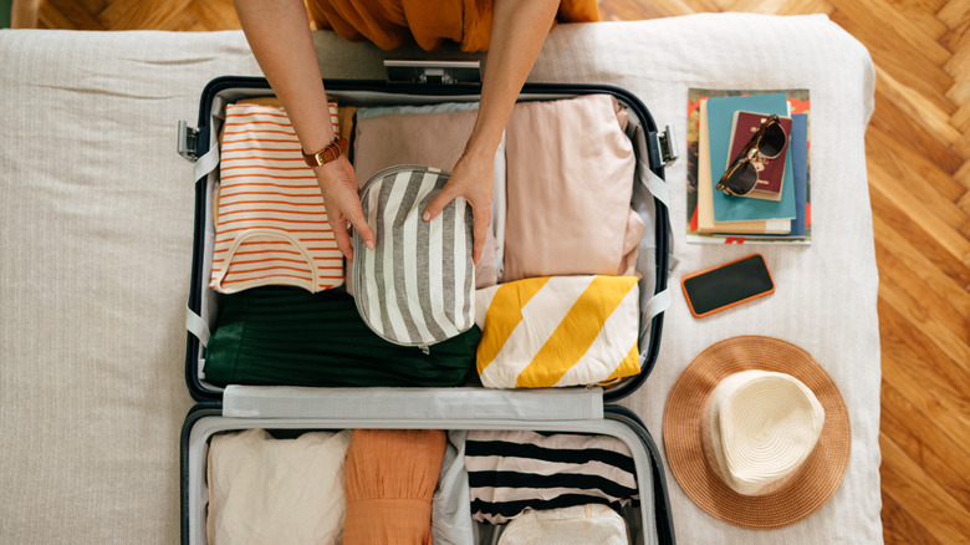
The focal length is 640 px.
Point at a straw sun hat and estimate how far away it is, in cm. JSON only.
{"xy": [757, 433], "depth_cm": 98.3}
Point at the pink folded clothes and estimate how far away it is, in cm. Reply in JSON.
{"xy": [570, 192], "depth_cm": 96.1}
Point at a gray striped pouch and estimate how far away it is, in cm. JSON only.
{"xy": [414, 259], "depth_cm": 86.9}
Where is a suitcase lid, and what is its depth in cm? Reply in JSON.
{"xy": [437, 91], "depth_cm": 99.3}
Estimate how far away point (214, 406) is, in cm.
94.5
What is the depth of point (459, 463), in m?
0.990
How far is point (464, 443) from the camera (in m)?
0.996
